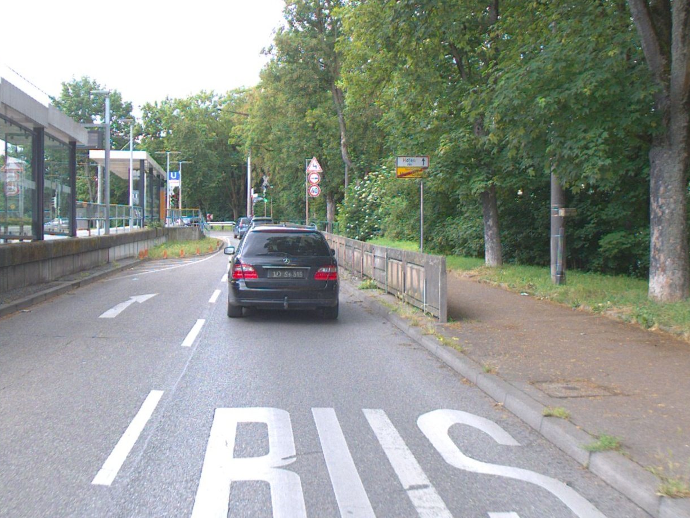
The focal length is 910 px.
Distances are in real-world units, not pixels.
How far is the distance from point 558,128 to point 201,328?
5.90 metres

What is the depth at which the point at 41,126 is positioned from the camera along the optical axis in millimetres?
18270

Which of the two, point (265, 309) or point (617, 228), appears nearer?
point (265, 309)

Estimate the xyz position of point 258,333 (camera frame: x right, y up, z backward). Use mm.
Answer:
(-1212, -989, -12654)

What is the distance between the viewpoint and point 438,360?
34.8 ft

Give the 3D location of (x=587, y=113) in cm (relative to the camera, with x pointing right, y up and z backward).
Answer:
(338, 194, -1287)

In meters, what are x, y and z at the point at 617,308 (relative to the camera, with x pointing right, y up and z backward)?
(3.95, -0.68, -13.50)

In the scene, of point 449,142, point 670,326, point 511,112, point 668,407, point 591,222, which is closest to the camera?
point 668,407

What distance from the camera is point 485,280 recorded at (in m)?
20.7

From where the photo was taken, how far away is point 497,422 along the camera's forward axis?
289 inches

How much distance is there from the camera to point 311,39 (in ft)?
153

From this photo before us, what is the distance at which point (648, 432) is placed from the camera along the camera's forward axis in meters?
6.44

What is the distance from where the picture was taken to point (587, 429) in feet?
21.6

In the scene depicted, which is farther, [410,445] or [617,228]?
[617,228]

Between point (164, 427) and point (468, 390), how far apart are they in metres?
3.04

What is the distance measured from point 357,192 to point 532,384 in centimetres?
3853

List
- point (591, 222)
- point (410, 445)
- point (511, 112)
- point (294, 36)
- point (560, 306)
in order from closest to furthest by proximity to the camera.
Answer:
point (410, 445), point (511, 112), point (560, 306), point (591, 222), point (294, 36)

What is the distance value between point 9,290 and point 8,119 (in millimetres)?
2977

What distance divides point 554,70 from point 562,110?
1482mm

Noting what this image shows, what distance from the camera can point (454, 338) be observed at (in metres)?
11.2

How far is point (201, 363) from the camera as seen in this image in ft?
32.8

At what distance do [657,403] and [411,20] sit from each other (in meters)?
7.97

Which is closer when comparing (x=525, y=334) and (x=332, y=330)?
(x=525, y=334)
